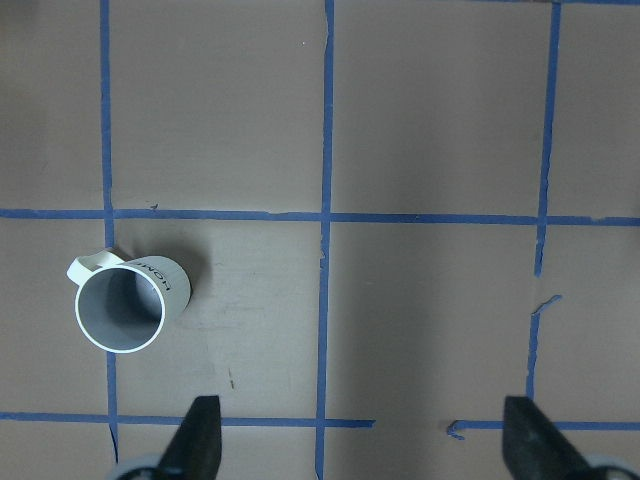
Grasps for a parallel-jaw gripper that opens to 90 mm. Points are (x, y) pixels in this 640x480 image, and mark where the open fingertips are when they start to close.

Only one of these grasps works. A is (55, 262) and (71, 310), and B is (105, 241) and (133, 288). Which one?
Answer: B

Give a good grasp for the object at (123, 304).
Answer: [[108, 242], [128, 288]]

